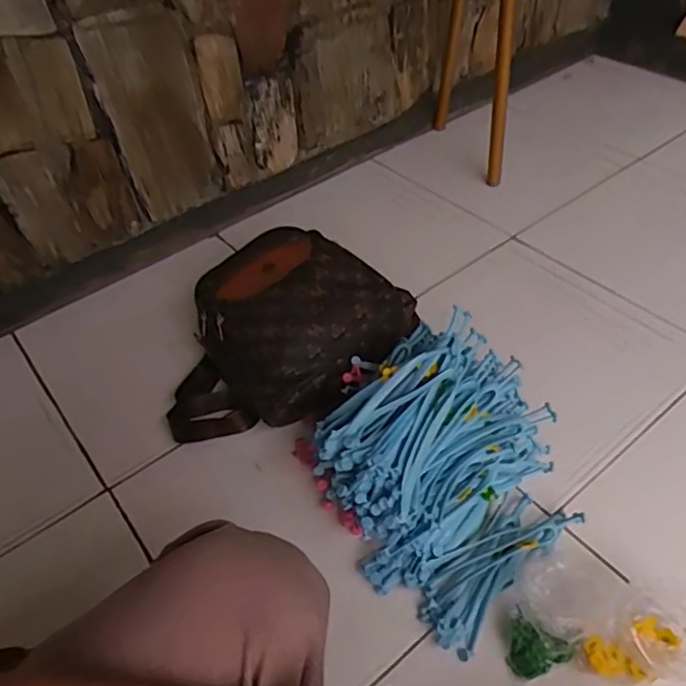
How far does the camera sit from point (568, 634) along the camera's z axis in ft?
1.934

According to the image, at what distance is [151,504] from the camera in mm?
774

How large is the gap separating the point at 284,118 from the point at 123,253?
0.377 meters

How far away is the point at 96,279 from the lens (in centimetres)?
103.5

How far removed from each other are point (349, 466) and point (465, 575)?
170mm

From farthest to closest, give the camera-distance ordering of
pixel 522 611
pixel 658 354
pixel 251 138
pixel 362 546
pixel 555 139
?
pixel 555 139
pixel 251 138
pixel 658 354
pixel 362 546
pixel 522 611

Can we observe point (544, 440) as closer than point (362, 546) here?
No

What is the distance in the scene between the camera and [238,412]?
32.67 inches

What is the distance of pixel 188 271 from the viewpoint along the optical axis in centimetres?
110.9

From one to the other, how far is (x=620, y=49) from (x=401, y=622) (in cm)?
146.5

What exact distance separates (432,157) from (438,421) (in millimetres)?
855

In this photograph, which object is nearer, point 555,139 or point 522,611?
point 522,611

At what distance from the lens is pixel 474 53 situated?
4.317 feet

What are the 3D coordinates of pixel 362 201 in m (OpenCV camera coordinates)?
(0.037, -0.265, 1.147)

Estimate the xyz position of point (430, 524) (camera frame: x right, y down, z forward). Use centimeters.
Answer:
(9.5, 19.8, 66.4)

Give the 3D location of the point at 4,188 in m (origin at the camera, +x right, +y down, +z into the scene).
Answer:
(-0.488, -0.222, 0.878)

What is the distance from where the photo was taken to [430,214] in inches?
44.22

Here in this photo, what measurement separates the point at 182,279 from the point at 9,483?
0.455 metres

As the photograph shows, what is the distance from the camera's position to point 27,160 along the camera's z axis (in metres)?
0.871

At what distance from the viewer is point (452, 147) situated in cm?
136.6

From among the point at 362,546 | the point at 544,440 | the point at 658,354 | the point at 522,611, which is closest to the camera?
the point at 522,611

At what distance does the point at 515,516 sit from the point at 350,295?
337mm

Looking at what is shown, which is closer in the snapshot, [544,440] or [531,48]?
[544,440]
